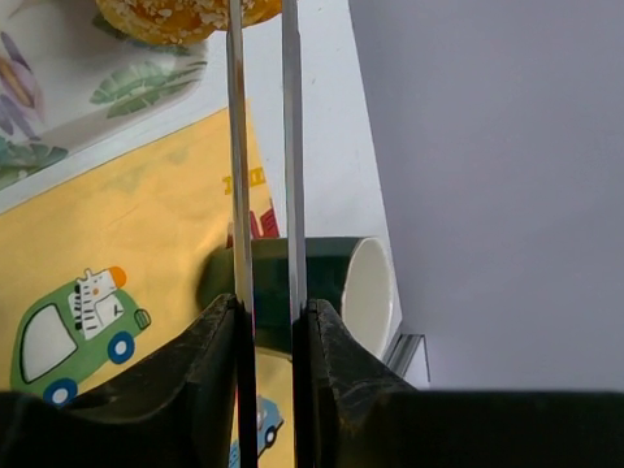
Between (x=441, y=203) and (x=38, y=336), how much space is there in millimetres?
546

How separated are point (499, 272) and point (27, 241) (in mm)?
617

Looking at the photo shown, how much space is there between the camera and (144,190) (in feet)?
0.967

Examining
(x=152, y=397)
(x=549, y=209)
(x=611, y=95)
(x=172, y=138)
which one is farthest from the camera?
(x=549, y=209)

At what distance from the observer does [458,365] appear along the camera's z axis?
813 millimetres

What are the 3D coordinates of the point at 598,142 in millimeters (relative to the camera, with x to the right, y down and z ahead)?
(324, -103, 589)

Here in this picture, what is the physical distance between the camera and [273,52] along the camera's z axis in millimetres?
424

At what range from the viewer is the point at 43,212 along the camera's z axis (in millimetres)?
236

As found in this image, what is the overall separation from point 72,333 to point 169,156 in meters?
0.121

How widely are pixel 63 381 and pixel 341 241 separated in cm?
16.7

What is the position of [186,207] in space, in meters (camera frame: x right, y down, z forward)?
(-0.081, -0.017, 0.327)

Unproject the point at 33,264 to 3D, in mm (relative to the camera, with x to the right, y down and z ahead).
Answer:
(-130, 14, 231)

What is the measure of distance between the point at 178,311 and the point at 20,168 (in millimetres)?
132

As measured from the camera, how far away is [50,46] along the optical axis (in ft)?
0.777

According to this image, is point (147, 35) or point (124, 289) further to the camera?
point (124, 289)

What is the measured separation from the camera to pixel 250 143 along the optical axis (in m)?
0.391

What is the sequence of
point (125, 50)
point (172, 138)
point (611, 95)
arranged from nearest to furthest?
1. point (125, 50)
2. point (172, 138)
3. point (611, 95)

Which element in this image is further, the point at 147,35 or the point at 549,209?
the point at 549,209

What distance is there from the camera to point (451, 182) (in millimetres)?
663

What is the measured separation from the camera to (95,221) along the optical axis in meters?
0.264

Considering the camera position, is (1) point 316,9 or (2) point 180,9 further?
(1) point 316,9

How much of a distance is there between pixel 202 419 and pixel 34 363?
0.596 feet

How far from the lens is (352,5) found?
59.3 cm
